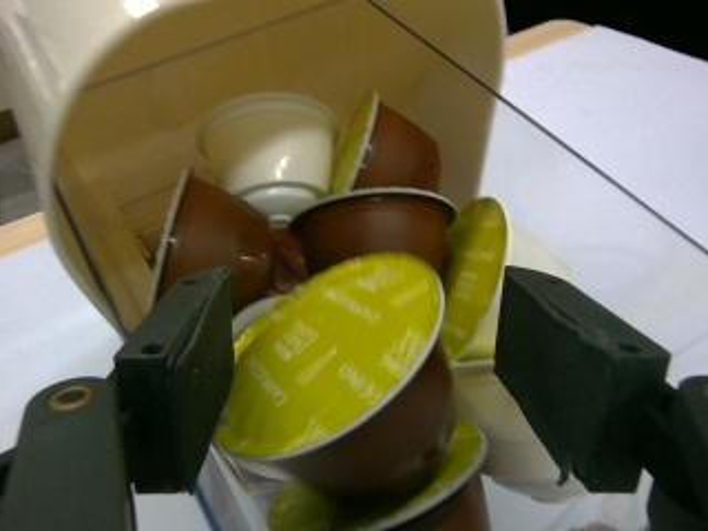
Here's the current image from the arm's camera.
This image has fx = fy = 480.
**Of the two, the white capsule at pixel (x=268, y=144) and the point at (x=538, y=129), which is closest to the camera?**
white capsule at pixel (x=268, y=144)

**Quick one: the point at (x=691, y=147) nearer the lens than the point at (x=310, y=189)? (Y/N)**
N

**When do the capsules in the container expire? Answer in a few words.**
Can't tell from the photo.

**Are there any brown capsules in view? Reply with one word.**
Yes

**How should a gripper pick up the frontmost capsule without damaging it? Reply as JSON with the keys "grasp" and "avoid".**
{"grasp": "hold the firm plastic sides gently", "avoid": "pressing on or piercing the thin foil top"}

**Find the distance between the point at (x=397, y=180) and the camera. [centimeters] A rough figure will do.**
15

